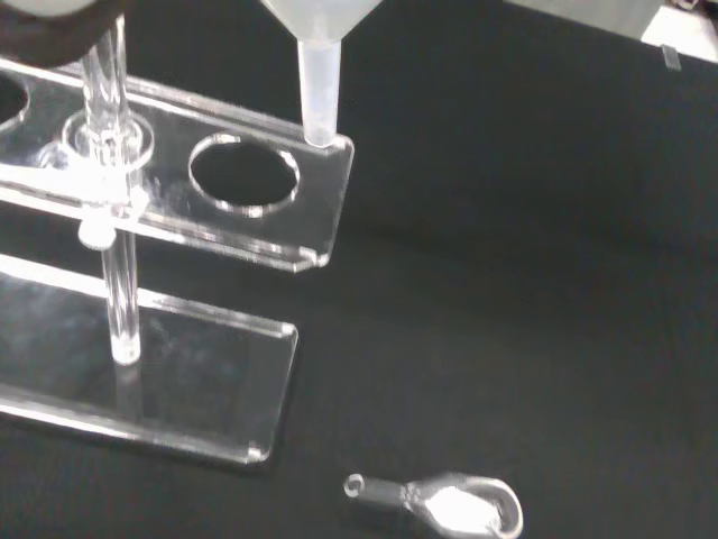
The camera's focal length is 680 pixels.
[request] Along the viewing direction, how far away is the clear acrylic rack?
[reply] 27.9 centimetres.
